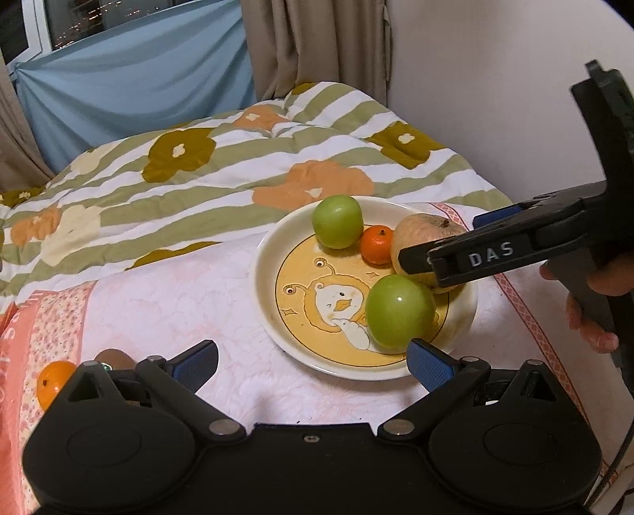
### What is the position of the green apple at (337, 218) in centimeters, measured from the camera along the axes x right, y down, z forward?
(2.4, -5.3, 27.2)

